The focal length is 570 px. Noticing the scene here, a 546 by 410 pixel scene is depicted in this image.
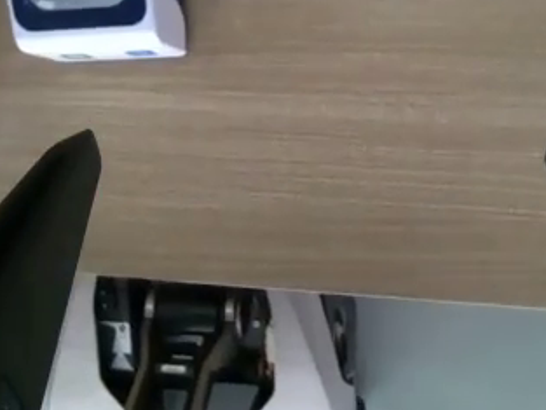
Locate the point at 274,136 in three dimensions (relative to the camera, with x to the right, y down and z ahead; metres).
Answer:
(0.001, -0.045, 0.368)

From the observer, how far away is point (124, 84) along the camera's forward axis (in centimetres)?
38.3

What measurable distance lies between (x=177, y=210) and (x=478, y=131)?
7.91 inches

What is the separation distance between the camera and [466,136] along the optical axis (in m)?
0.346

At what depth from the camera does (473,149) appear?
1.134 ft

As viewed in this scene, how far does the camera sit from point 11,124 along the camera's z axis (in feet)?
1.322

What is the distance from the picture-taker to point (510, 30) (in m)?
0.332

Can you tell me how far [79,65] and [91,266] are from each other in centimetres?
14.0

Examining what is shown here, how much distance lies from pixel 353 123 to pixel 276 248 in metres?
0.096

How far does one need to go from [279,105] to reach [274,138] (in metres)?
0.022

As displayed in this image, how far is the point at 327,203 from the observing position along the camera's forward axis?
36.8 centimetres

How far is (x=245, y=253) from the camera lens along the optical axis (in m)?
0.383

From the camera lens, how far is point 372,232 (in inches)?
14.38

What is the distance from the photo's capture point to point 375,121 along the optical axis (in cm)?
35.5

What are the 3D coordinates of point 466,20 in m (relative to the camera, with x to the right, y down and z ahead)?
(0.116, -0.111, 0.336)

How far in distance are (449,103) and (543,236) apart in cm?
9.9

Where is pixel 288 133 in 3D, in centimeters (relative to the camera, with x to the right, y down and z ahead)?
(1.0, -4.7, 36.6)

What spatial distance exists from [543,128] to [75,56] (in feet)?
0.949
